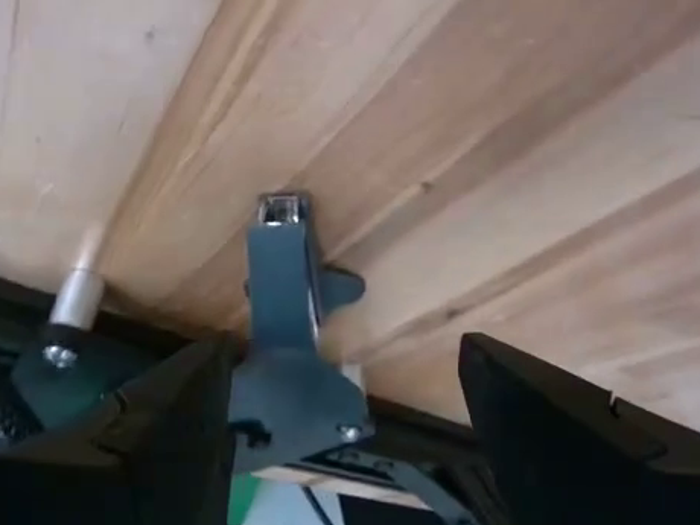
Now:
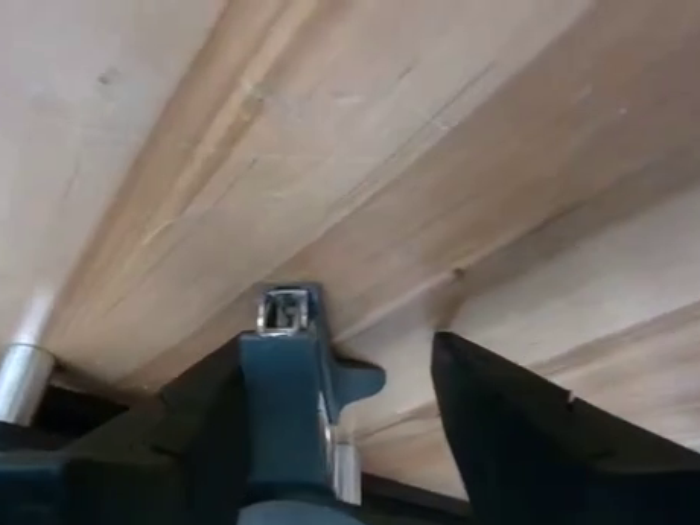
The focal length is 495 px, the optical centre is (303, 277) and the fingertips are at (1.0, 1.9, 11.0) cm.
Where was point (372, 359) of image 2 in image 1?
[356, 271]
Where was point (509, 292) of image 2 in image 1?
[472, 201]
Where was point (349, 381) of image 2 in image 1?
[333, 284]
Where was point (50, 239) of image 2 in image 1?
[104, 173]
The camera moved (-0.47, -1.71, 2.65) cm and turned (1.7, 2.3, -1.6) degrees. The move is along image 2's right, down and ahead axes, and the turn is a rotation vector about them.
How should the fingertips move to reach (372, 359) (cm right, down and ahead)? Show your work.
In image 1: (356, 271)
Lens distortion: small
Without the rotation = (356, 271) rotated by (-1.7, -2.3, 1.6) degrees = (336, 287)
Parallax in y = 287 - 359 = -72 px
Pixels from centre = 287 - 277 = 10 px
Depth = (focal length × move down - pixels from centre × move ahead) / parallax = (495 × (-1.71) - 10 × 2.65) / (-72) = (-846.45 - 26.5) / (-72) = -872.95 / (-72) = 12.1 cm
Right of the camera = (x - centre x) × depth / focal length = (372 - 303) × 12.1 / 495 = 1.7 cm
Down from the camera = (y - centre y) × depth / focal length = (359 - 277) × 12.1 / 495 = 2.0 cm
Offset = (right, down, depth) - fingertips = (1.7, 2.0, 12.1) - (1.0, 1.9, 11.0) = (0.7, 0.1, 1.1) cm
Between the fingers? maybe
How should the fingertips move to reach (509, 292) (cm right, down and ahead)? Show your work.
In image 1: (472, 201)
Lens distortion: small
Without the rotation = (472, 201) rotated by (-1.7, -2.3, 1.6) degrees = (451, 221)
Parallax in y = 221 - 292 = -71 px
Pixels from centre = 221 - 277 = -56 px
Depth = (focal length × move down - pixels from centre × move ahead) / parallax = (495 × (-1.71) - (-56) × 2.65) / (-71) = (-846.45 - (-148.4)) / (-71) = -698.05 / (-71) = 9.8 cm
Right of the camera = (x - centre x) × depth / focal length = (509 - 303) × 9.8 / 495 = 4.1 cm
Down from the camera = (y - centre y) × depth / focal length = (292 - 277) × 9.8 / 495 = 0.3 cm
Offset = (right, down, depth) - fingertips = (4.1, 0.3, 9.8) - (1.0, 1.9, 11.0) = (3.1, -1.6, -1.2) cm
Between the fingers? no
